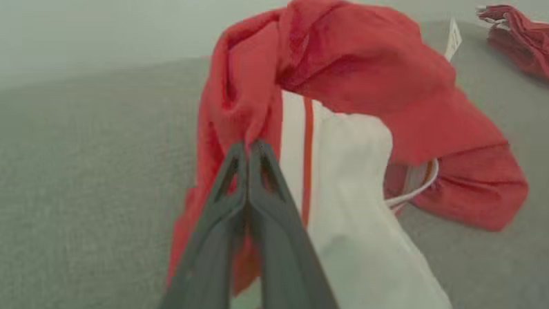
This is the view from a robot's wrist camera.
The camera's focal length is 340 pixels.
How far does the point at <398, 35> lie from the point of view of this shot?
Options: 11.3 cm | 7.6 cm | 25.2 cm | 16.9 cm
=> 16.9 cm
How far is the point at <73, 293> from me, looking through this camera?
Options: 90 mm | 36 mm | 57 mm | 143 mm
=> 143 mm
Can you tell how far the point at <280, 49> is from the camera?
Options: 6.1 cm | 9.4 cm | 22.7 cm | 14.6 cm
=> 14.6 cm
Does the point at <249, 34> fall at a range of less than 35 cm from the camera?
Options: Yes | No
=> Yes
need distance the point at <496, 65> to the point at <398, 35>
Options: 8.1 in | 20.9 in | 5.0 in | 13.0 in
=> 13.0 in
